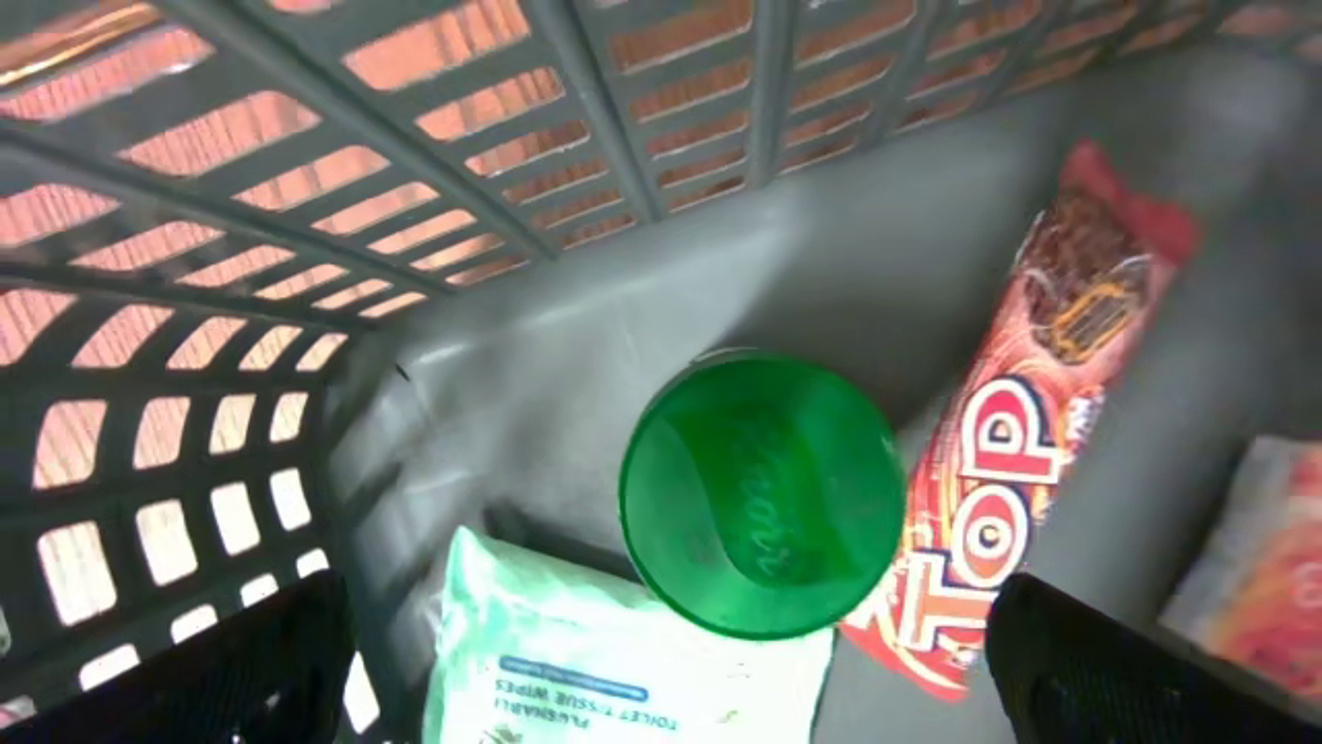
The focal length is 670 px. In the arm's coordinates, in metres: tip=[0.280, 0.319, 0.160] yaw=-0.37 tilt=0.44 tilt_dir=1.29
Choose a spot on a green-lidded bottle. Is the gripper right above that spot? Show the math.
Green-lidded bottle: pixel (763, 494)
Where the gripper would land: (671, 517)
Gap right in the picture ≈ 0.021 m
Gap up in the picture ≈ 0.006 m
Picture right, in the arm's axes = (cos(yaw), sin(yaw)) = (cos(-0.37), sin(-0.37)) = (0.932, -0.362)
Picture up, in the arm's axes = (-sin(yaw), cos(yaw)) = (0.362, 0.932)
Move = gap right * picture right + gap up * picture up = 0.021 * (0.932, -0.362) + 0.006 * (0.362, 0.932) = (0.022, -0.002) m
Target = tip + move = (0.280, 0.319) + (0.022, -0.002) = (0.302, 0.317) m
Length of the move = sqrt(0.022^2 + (-0.002)^2) = 0.022 m
Lined up (within 0.02 m)? 0.022 >= 0.02, so no
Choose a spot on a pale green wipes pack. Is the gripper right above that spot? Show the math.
Pale green wipes pack: pixel (600, 672)
Where the gripper would land: (671, 517)
Gap right in the picture ≈ -0.025 m
Gap up in the picture ≈ -0.066 m
Picture right, in the arm's axes = (cos(yaw), sin(yaw)) = (cos(-0.37), sin(-0.37)) = (0.932, -0.362)
Picture up, in the arm's axes = (-sin(yaw), cos(yaw)) = (0.362, 0.932)
Move = gap right * picture right + gap up * picture up = -0.025 * (0.932, -0.362) + (-0.066) * (0.362, 0.932) = (-0.047, -0.052) m
Target = tip + move = (0.280, 0.319) + (-0.047, -0.052) = (0.233, 0.267) m
Length of the move = sqrt((-0.047)^2 + (-0.052)^2) = 0.070 m
Lined up (within 0.02 m)? 0.070 >= 0.02, so no
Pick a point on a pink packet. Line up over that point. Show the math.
Pink packet: pixel (1265, 559)
Where the gripper would land: (671, 517)
Gap right in the picture ≈ 0.179 m
Gap up in the picture ≈ -0.023 m
Picture right, in the arm's axes = (cos(yaw), sin(yaw)) = (cos(-0.37), sin(-0.37)) = (0.932, -0.362)
Picture up, in the arm's axes = (-sin(yaw), cos(yaw)) = (0.362, 0.932)
Move = gap right * picture right + gap up * picture up = 0.179 * (0.932, -0.362) + (-0.023) * (0.362, 0.932) = (0.159, -0.086) m
Target = tip + move = (0.280, 0.319) + (0.159, -0.086) = (0.439, 0.233) m
Length of the move = sqrt(0.159^2 + (-0.086)^2) = 0.181 m
Already lined up (within 0.02 m)? 0.181 >= 0.02, so no
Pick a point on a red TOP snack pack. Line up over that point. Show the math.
Red TOP snack pack: pixel (1013, 455)
Where the gripper would land: (671, 517)
Gap right in the picture ≈ 0.106 m
Gap up in the picture ≈ 0.007 m
Picture right, in the arm's axes = (cos(yaw), sin(yaw)) = (cos(-0.37), sin(-0.37)) = (0.932, -0.362)
Picture up, in the arm's axes = (-sin(yaw), cos(yaw)) = (0.362, 0.932)
Move = gap right * picture right + gap up * picture up = 0.106 * (0.932, -0.362) + 0.007 * (0.362, 0.932) = (0.101, -0.032) m
Target = tip + move = (0.280, 0.319) + (0.101, -0.032) = (0.381, 0.287) m
Length of the move = sqrt(0.101^2 + (-0.032)^2) = 0.106 m
Already lined up (within 0.02 m)? 0.106 >= 0.02, so no
